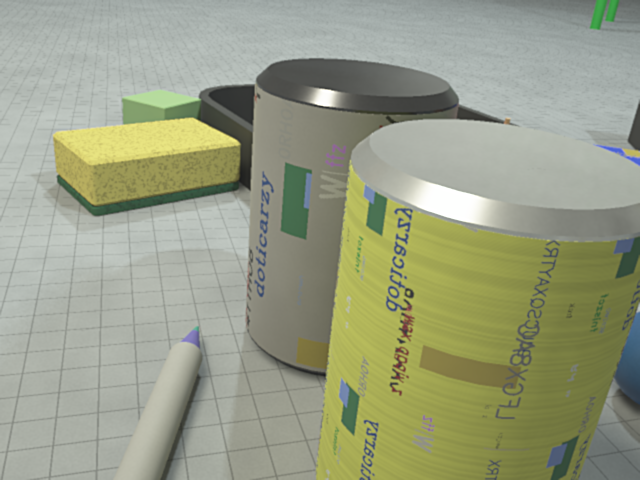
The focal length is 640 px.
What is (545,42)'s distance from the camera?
136.2 cm

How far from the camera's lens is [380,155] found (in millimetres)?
143

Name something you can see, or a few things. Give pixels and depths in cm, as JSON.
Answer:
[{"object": "sponge", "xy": [145, 164], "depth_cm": 36.8}]

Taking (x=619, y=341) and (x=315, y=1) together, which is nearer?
(x=619, y=341)

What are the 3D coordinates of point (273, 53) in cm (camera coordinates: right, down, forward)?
(-6.8, -27.3, 92.8)

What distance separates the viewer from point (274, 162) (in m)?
0.22

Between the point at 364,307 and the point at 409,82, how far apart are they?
109mm

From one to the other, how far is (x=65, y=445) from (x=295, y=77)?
0.14 meters

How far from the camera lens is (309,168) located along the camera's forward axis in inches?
8.28

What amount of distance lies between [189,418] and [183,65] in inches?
25.40

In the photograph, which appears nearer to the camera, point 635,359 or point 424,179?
point 424,179

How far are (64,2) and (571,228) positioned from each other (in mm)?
1364

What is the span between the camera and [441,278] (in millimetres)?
129

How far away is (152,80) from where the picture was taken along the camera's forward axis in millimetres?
696

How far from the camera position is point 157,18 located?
117.2 cm

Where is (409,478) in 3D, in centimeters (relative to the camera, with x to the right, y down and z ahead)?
(2.1, 5.7, 15.2)

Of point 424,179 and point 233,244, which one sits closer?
point 424,179

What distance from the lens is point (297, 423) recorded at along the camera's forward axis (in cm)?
22.2
